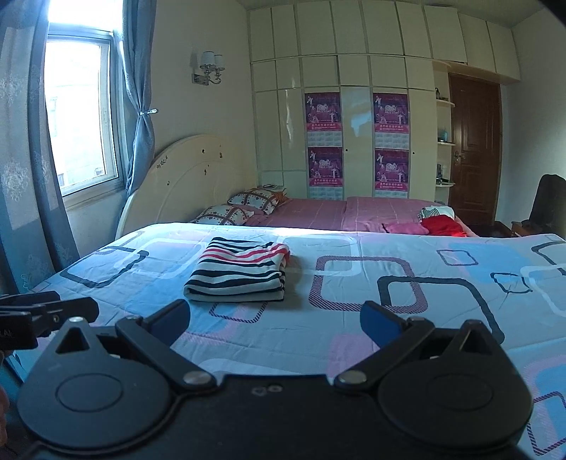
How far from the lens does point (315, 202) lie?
247.1 centimetres

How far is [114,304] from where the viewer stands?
544mm

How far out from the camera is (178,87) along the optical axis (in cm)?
162.3

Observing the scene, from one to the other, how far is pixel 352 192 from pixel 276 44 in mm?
2012

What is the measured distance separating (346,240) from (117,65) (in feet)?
5.15

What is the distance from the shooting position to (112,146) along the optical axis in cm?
124.7

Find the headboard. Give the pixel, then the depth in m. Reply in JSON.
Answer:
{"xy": [184, 184], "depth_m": 1.750}

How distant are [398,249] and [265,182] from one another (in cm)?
260.8

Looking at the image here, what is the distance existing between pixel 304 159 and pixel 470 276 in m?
2.64

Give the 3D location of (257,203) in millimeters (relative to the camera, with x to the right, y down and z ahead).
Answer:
(-160, -312, 2230)

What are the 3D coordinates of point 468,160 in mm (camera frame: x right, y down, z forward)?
(2600, -1083, 2763)

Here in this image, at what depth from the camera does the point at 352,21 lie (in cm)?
209.3

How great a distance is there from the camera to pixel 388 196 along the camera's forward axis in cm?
286.9

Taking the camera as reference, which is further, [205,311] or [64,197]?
[64,197]

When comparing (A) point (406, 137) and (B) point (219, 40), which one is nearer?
(B) point (219, 40)

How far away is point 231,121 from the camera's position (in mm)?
2438

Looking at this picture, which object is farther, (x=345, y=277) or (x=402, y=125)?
(x=402, y=125)

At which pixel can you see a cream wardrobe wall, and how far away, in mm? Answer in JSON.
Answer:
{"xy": [357, 134], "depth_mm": 2689}

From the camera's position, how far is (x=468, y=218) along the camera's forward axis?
3.02m
